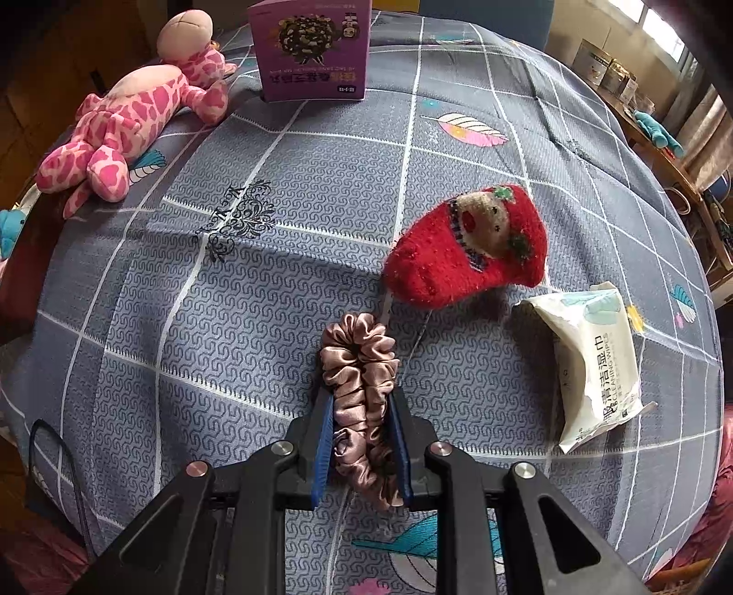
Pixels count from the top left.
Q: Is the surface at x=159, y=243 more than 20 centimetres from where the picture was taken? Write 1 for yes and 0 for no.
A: 0
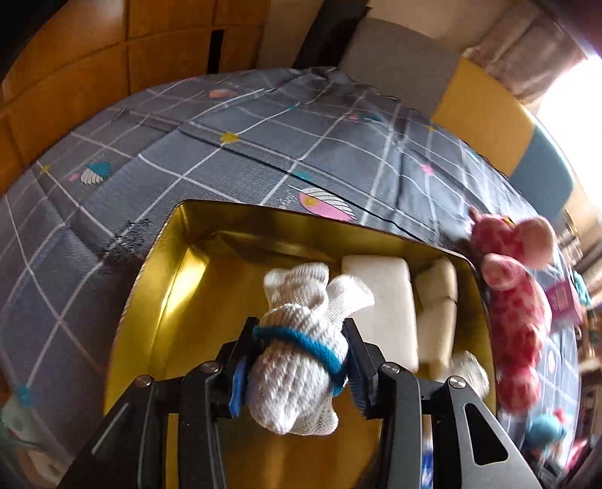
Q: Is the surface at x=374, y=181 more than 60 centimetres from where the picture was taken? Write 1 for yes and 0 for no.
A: 0
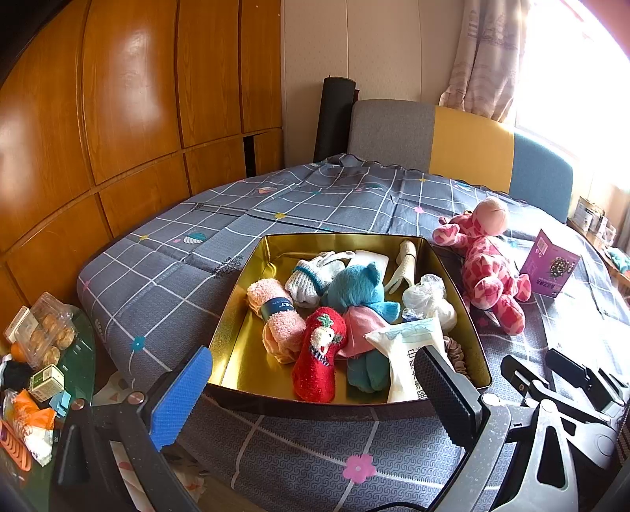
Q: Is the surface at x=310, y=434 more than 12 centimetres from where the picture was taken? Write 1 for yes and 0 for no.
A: 1
